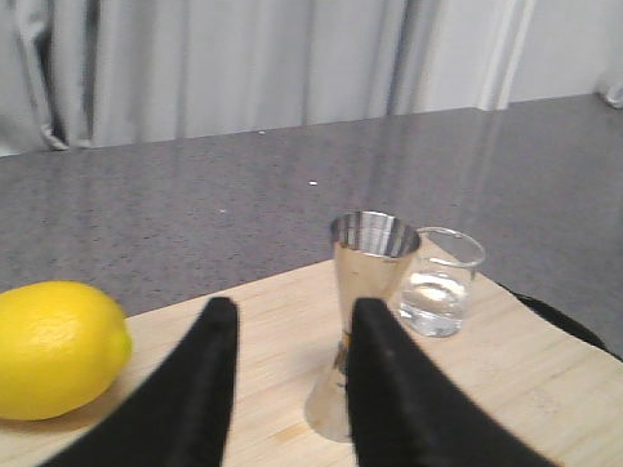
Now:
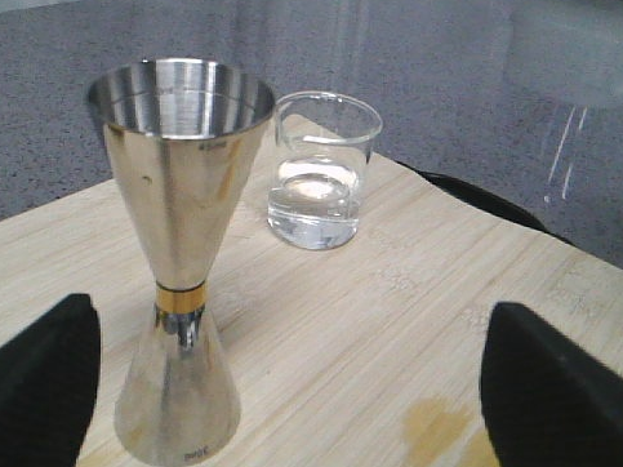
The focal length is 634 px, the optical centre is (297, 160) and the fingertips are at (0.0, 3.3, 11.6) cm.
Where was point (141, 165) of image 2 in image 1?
[352, 266]
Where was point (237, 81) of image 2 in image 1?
[403, 228]
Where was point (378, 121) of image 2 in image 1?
[482, 254]
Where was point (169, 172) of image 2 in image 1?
[366, 272]
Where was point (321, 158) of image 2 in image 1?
[440, 273]
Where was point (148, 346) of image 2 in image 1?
[332, 370]
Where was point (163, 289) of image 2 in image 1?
[347, 335]
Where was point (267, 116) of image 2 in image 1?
[417, 249]
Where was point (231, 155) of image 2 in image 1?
[395, 268]
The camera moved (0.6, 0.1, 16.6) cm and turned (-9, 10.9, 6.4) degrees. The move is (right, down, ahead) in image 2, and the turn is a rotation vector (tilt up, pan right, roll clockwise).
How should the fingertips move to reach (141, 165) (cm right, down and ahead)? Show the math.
Same point in image 1: (352, 266)
Lens distortion: small
Without the rotation = (352, 266) rotated by (9, -10.9, -6.4) degrees = (237, 165)
Shift in x = 237 - 141 = 96 px
Pixels from centre = 237 - 297 = -60 px
Depth = (focal length × move right - pixels from centre × move ahead) / shift = (634 × 0.6 - (-60) × 16.6) / 96 = (380.4 - (-996)) / 96 = 1376.4 / 96 = 14.3 cm
Right of the camera = (x - centre x) × depth / focal length = (141 - 297) × 14.3 / 634 = -3.5 cm
Down from the camera = (y - centre y) × depth / focal length = (165 - 160) × 14.3 / 634 = 0.1 cm
From the fingertips = (right, down, depth) - fingertips = (-3.5, 0.1, 14.3) - (0.0, 3.3, 11.6) = (-3.5, -3.2, 2.7) cm
Would closing now pinch that exact spot? no
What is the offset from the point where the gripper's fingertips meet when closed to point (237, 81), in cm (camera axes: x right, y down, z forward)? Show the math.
Same point in image 1: (403, 228)
Lens distortion: too large to triangulate
Depth ≈ 16.8 cm
Right of the camera = (x - centre x) × depth / focal length = (237 - 297) × 16.8 / 634 = -1.6 cm
Down from the camera = (y - centre y) × depth / focal length = (81 - 160) × 16.8 / 634 = -2.1 cm
From the fingertips = (right, down, depth) - fingertips = (-1.6, -2.1, 16.8) - (0.0, 3.3, 11.6) = (-1.6, -5.4, 5.2) cm
Would closing now pinch that exact spot? no
